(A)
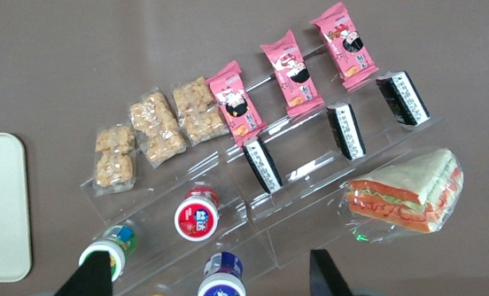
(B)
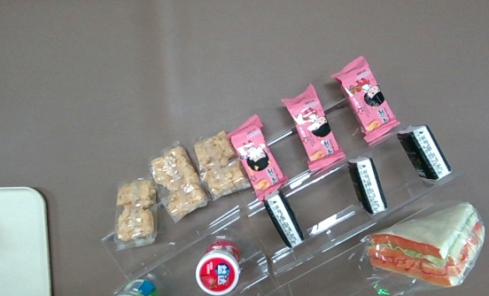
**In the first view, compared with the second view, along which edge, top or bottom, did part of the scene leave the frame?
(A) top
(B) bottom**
A

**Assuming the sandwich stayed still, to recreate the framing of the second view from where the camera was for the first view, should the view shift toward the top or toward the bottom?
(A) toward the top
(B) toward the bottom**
A

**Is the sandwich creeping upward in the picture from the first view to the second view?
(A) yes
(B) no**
B

